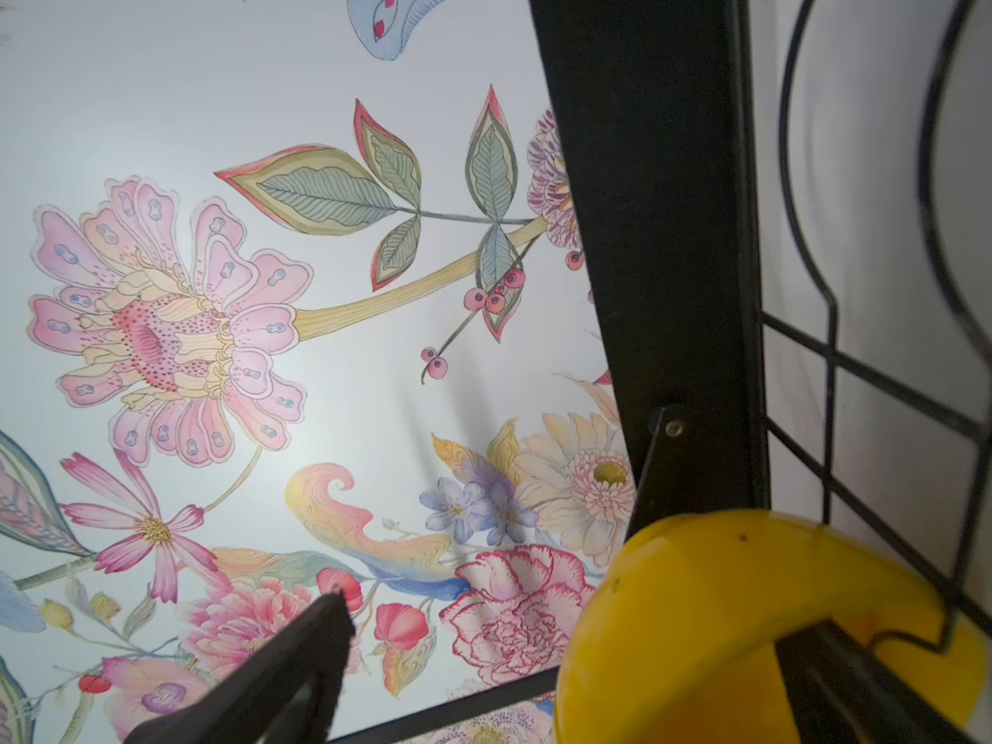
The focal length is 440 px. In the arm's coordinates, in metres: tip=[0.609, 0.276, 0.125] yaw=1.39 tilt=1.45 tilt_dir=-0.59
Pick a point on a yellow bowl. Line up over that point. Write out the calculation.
Yellow bowl: pixel (669, 697)
Where the gripper would land: (730, 561)
Gap right in the picture ≈ 0.013 m (measured in the arm's xy plane; from this camera angle, the point appears left of the landing spot)
Gap up in the picture ≈ 0.013 m (measured in the arm's xy plane; from this camera angle, the point appears below the landing spot)
Picture right, in the arm's axes = (cos(yaw), sin(yaw)) = (cos(1.39), sin(1.39)) = (0.180, 0.984)
Picture up, in the arm's axes = (-sin(yaw), cos(yaw)) = (-0.984, 0.180)
Move = gap right × picture right + gap up × picture up = 0.013 × (0.180, 0.984) + 0.013 × (-0.984, 0.180) = (-0.010, 0.015) m
Goal = tip + move = (0.609, 0.276) + (-0.010, 0.015) = (0.599, 0.291) m
Distance to move = √((-0.010)² + 0.015²) = 0.018 m
Lined up to begin with (within 0.02 m)? 0.018 < 0.02, so yes
